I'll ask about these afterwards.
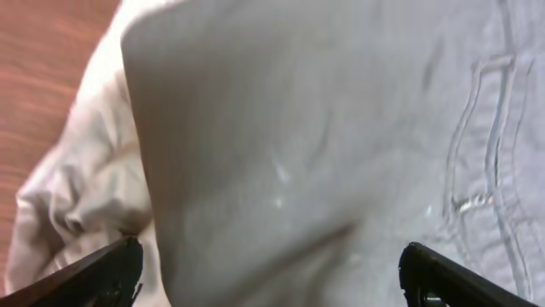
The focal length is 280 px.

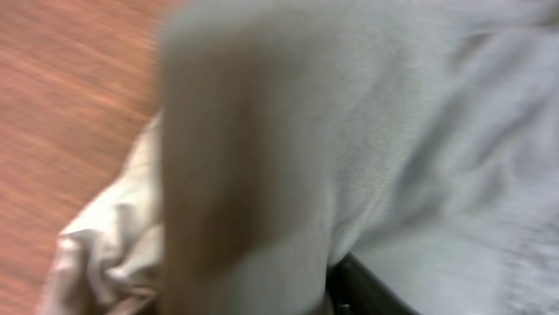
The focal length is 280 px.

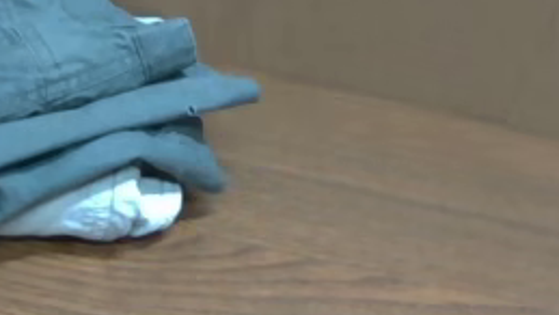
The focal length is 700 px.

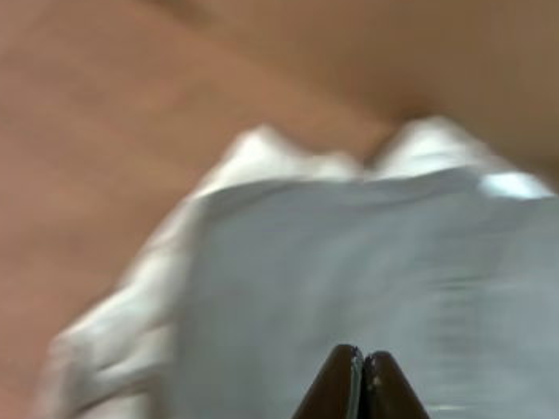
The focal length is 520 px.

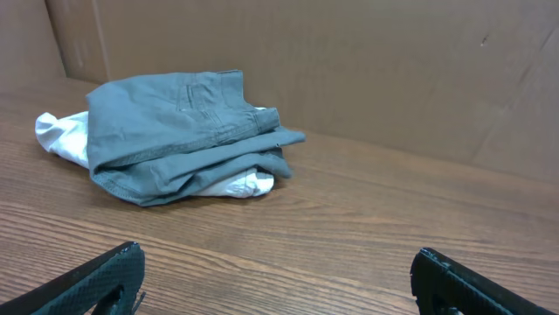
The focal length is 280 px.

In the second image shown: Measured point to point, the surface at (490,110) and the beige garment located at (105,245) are 9.6 inches apart.
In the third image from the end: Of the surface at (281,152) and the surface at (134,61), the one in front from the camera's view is the surface at (134,61).
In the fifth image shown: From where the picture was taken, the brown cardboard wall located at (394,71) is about 21.1 inches away.
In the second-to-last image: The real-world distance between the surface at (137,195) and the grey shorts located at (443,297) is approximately 9.0 inches.
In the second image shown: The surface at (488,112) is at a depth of 7.0 inches.
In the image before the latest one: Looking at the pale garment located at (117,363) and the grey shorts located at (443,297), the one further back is the pale garment.
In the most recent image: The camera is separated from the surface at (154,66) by 23.5 inches.
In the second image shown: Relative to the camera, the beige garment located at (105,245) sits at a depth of 5.9 inches.
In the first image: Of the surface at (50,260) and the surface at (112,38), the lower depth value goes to the surface at (50,260).
